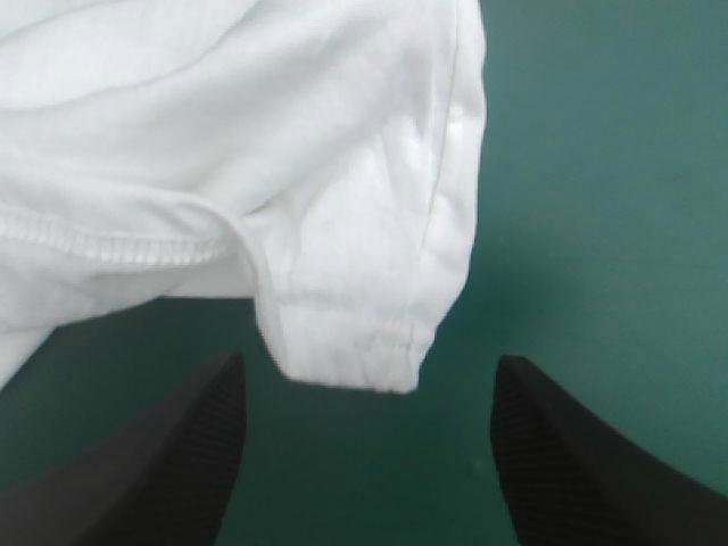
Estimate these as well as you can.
Q: Depth ordering question: point (x=146, y=211) in front of point (x=346, y=402) relative to the camera?
A: Yes.
Q: Depth ordering question: point (x=51, y=74) in front of point (x=562, y=309) relative to the camera?
A: Yes.
Q: Quick one: point (x=334, y=262) or point (x=71, y=445), which is farther out from the camera?
A: Point (x=71, y=445).
Q: Please report the distance between the lens and point (x=147, y=203).
A: 12.3 centimetres.
Q: What's the length of the vector from point (x=51, y=74) to point (x=346, y=402)?
A: 12.2 centimetres.
Q: distance point (x=334, y=262) and point (x=147, y=203)
A: 5.4 centimetres.
Q: Estimate, in the real 3D scene, the distance from point (x=146, y=211) to point (x=562, y=309).
A: 11.7 centimetres.
